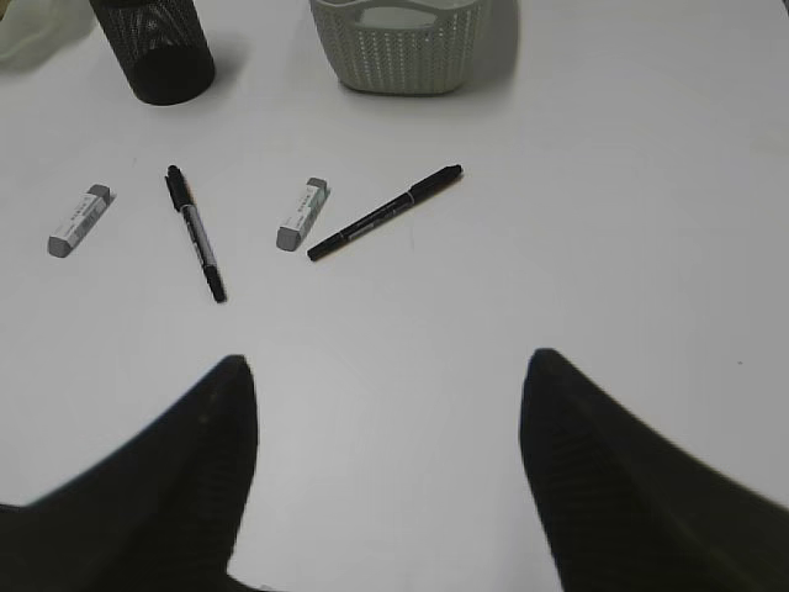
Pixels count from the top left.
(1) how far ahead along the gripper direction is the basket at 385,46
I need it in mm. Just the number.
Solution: 407
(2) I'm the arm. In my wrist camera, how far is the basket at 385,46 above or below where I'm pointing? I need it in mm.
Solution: 38 up
